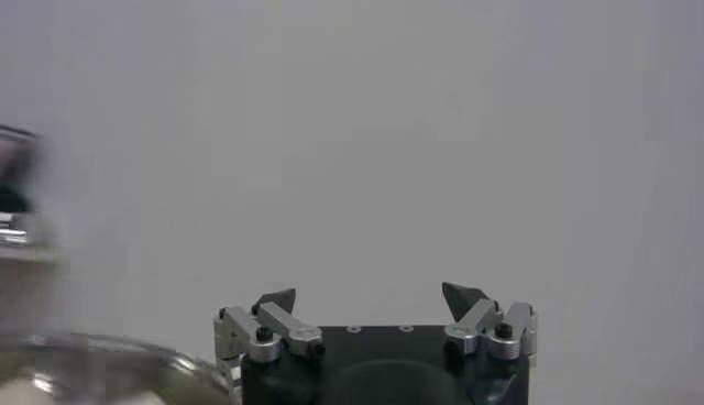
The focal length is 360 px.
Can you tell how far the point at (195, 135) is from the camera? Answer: 81.1 centimeters
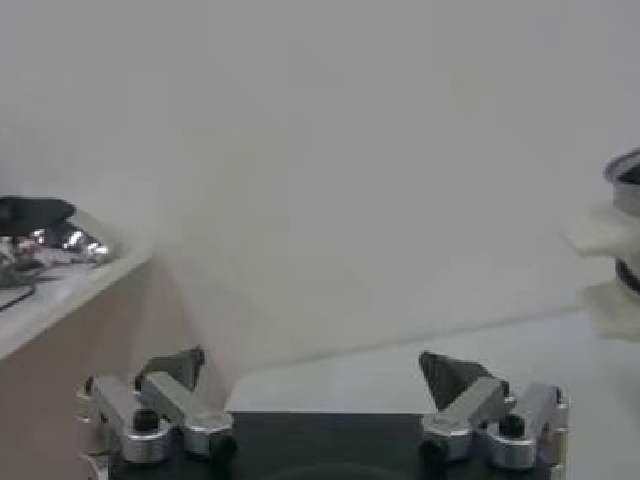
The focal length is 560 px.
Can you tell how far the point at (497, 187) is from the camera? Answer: 69.3 centimeters
